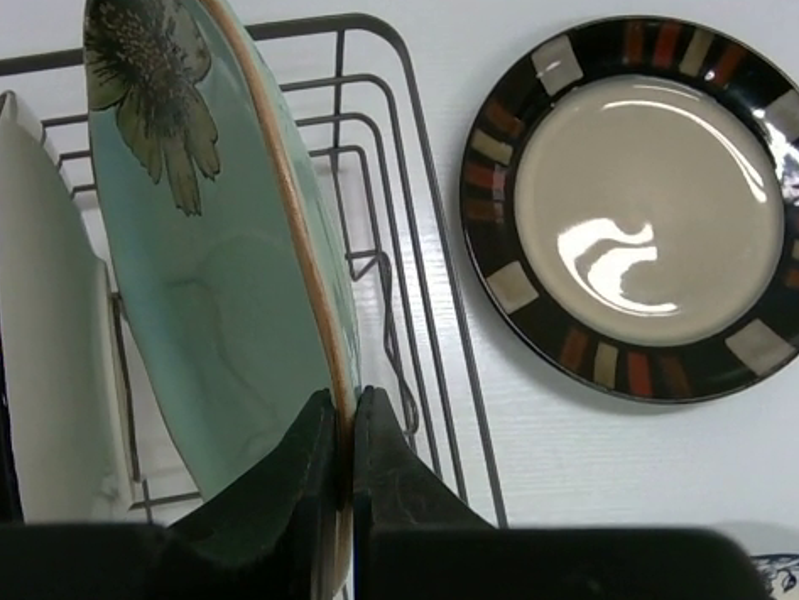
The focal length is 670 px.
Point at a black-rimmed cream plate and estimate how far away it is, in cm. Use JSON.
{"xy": [659, 210], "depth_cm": 38.9}
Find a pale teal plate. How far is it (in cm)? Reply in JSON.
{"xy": [223, 237], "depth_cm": 17.3}
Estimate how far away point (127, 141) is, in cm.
19.5
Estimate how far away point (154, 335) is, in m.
0.220
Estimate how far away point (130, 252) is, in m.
0.216
